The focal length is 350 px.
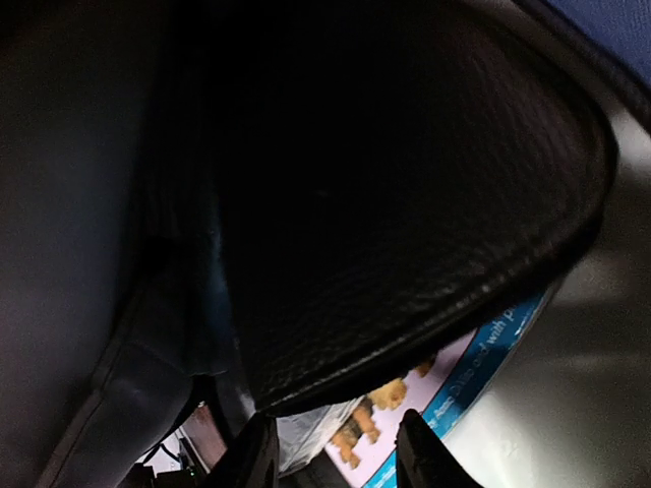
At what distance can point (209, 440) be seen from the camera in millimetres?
392

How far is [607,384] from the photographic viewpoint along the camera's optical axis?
0.067m

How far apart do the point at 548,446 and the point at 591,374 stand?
0.027m

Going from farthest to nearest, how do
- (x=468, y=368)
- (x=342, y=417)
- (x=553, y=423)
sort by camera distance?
(x=342, y=417) > (x=468, y=368) > (x=553, y=423)

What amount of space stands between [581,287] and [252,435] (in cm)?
9.5

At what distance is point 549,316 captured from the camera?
0.083 metres

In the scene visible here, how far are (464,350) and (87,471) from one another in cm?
20.0

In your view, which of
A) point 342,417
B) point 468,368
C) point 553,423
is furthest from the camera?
point 342,417

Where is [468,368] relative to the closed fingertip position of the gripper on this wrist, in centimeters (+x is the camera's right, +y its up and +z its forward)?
(4.2, 1.4, 0.7)

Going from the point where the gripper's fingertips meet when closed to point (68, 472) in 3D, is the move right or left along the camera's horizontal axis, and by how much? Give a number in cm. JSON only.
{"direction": "left", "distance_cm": 14.0}

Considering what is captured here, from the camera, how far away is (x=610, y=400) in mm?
65

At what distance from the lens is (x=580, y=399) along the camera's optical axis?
0.238 ft

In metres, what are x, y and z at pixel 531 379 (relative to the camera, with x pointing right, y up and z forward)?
(0.060, -0.041, 0.085)

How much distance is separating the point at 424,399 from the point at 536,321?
0.163 feet

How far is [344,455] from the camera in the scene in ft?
0.486

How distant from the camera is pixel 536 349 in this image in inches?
3.35

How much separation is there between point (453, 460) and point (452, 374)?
1.72 inches

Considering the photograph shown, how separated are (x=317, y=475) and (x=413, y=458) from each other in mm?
126

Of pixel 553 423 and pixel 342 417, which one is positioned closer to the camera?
pixel 553 423

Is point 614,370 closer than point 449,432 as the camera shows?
Yes

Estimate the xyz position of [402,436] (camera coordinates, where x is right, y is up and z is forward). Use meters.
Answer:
(0.020, -0.055, 0.085)

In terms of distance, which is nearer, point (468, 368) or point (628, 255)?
point (628, 255)

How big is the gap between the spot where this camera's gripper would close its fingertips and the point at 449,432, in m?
0.044

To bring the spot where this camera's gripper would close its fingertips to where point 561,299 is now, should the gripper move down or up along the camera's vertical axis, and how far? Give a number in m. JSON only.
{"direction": "up", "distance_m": 0.039}

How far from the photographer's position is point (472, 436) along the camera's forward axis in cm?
9.9

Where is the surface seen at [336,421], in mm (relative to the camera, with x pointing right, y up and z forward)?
(3, -81, 142)

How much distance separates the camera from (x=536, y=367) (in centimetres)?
8.4
